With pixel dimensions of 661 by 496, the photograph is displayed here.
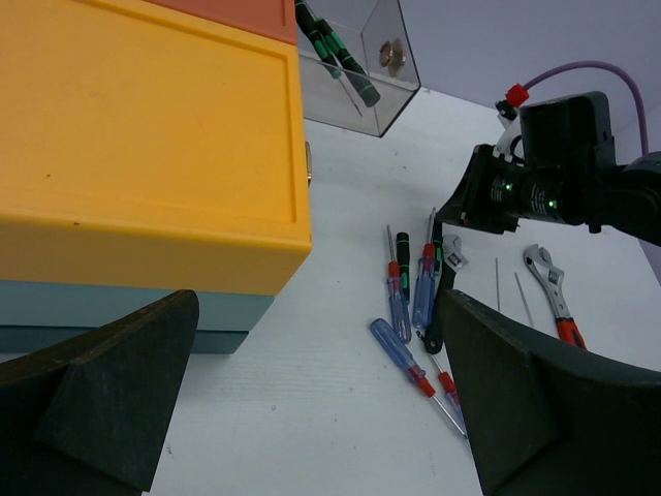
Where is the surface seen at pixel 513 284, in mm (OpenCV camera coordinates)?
(265, 46, 590)

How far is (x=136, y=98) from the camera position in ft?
0.683

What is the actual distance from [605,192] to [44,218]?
0.397m

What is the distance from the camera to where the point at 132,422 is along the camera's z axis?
102 millimetres

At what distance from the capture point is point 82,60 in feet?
0.674

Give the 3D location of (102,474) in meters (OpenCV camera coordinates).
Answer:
(-0.052, 0.049, 0.089)

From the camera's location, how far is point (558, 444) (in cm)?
7.3

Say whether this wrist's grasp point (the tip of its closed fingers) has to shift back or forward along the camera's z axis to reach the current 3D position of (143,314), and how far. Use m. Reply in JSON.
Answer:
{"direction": "back", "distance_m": 0.035}

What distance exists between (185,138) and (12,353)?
0.871ft

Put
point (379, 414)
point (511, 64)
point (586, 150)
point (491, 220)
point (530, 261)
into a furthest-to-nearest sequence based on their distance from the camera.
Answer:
point (511, 64)
point (530, 261)
point (491, 220)
point (379, 414)
point (586, 150)

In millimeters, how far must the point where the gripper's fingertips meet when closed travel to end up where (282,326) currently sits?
289

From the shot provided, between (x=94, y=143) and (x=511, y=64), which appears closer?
(x=94, y=143)

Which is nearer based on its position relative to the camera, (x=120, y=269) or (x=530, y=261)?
(x=120, y=269)

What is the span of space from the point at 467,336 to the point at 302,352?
32.0 centimetres

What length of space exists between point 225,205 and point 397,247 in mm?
355

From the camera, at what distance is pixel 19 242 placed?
0.587 feet

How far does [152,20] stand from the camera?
0.771 ft

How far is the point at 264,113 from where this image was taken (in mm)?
238

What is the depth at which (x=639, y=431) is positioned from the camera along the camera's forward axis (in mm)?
55

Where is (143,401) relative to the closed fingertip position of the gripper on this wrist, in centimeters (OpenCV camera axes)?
(-4.5, 2.3, -4.2)

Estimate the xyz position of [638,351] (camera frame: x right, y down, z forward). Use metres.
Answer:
(0.485, 0.156, 0.633)

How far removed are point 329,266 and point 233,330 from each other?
184 millimetres

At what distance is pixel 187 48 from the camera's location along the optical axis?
0.237 m

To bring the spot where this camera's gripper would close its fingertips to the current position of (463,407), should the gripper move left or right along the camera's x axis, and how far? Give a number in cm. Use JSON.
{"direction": "right", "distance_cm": 4.7}

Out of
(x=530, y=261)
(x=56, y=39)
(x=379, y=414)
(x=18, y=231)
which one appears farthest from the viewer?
(x=530, y=261)

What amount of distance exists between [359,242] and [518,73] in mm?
486
